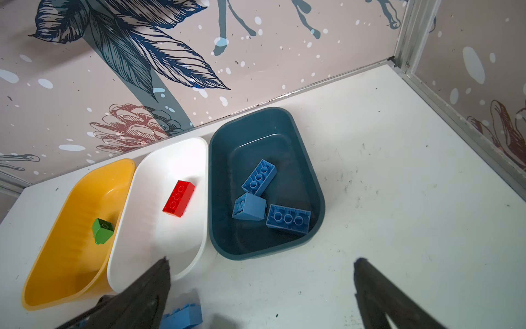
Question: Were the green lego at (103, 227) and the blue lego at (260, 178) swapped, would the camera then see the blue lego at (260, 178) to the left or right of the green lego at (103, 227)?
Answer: left

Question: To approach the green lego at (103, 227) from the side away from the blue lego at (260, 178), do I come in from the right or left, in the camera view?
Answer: left

